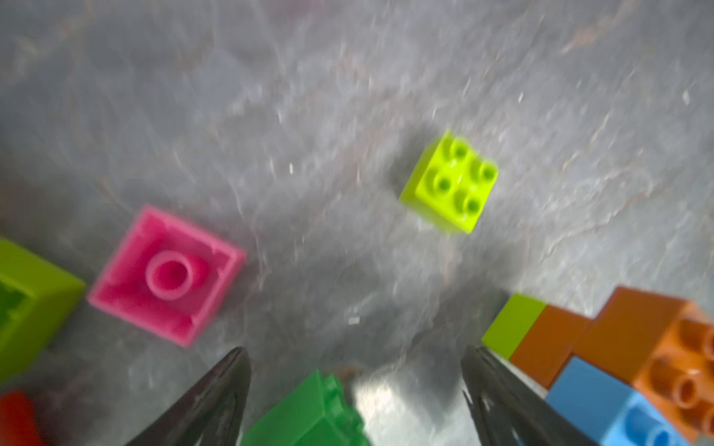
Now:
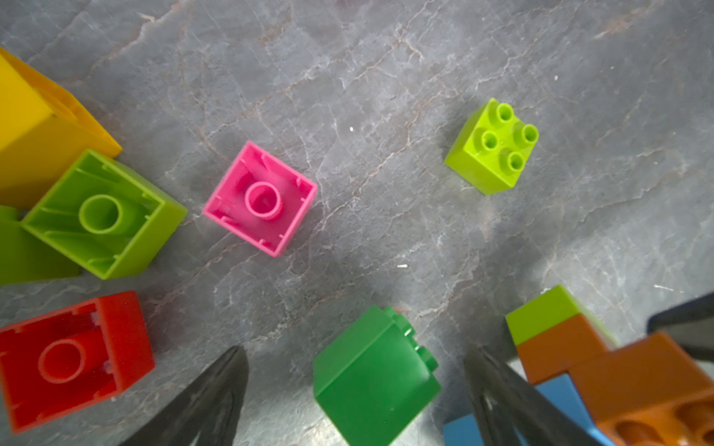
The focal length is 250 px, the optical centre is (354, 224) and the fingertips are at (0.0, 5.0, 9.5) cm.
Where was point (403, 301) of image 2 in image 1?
[356, 360]
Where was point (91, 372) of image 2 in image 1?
out of view
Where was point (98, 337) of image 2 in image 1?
out of view
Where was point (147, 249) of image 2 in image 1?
[29, 342]
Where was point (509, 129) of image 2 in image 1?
[465, 168]
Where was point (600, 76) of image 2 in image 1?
[566, 94]
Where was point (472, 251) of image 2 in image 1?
[431, 297]
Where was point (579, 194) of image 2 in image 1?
[545, 224]
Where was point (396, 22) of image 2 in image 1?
[340, 41]
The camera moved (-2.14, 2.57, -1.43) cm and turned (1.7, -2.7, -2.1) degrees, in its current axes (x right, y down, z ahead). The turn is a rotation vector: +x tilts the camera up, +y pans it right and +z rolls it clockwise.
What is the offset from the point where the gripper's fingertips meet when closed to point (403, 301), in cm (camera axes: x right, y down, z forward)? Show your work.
Same point in image 1: (356, 360)
Lens distortion: small
Corrected for the turn = (356, 360) rotated by (-1.7, 2.7, 2.1) degrees = (363, 370)
Parallax in y = 370 - 301 = 69 px
Pixels from centre = 370 - 224 = 146 px
Depth = (focal length · move down - pixels from centre · move ahead) / parallax = (250 · 2.57 - 146 · (-1.43)) / 69 = (642.5 - (-208.78)) / 69 = 851.28 / 69 = 12.3 cm
Right of the camera ≈ 2.4 cm
Down from the camera ≈ 3.6 cm
From the fingertips = (right, down, depth) - fingertips = (2.4, 3.6, 12.3) - (0.0, 5.0, 9.5) = (2.4, -1.4, 2.8) cm
Is that point where the fingertips would close? no
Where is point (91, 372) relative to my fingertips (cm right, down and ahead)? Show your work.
Same point in image 1: out of view, so can't triangulate
Depth by eye ≈ 9.2 cm
Right of the camera ≈ -9.8 cm
Down from the camera ≈ 5.1 cm
From the fingertips = (right, down, depth) - fingertips = (-9.8, 5.1, 9.2) - (0.0, 5.0, 9.5) = (-9.8, 0.1, -0.3) cm
Is that point where the fingertips would close? no
